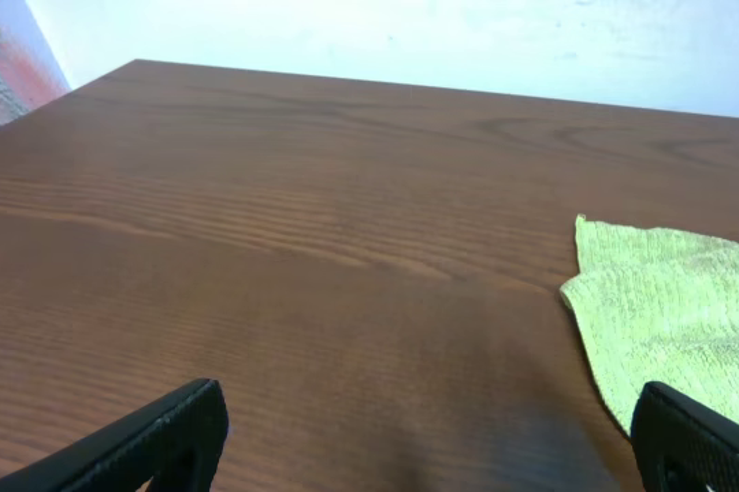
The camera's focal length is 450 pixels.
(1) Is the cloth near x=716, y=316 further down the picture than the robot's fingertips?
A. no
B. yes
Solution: A. no
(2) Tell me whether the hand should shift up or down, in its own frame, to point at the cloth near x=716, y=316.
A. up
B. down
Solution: B. down
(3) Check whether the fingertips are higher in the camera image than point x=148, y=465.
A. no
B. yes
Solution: B. yes
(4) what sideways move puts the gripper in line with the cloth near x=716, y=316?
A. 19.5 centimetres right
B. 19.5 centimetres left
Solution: A. 19.5 centimetres right
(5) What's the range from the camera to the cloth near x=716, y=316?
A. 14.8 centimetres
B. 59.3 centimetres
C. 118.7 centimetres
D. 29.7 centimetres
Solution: D. 29.7 centimetres
